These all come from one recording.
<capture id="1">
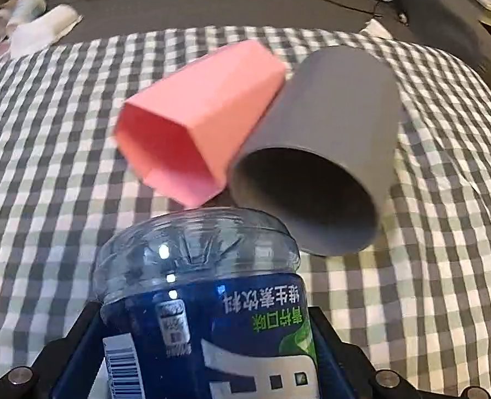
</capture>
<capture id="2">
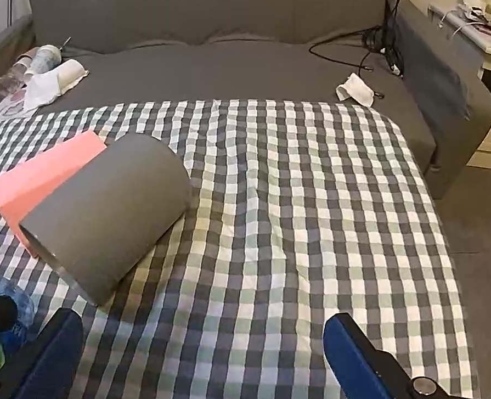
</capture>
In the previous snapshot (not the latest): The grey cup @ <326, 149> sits 12.1 cm from the camera.
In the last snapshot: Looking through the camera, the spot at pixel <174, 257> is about 22.0 cm away.
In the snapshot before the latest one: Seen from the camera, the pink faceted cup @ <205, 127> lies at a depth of 14.3 cm.
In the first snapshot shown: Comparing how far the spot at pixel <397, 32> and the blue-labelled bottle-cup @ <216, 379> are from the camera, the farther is the spot at pixel <397, 32>.
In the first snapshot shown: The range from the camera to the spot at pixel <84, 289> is 15.3 cm.
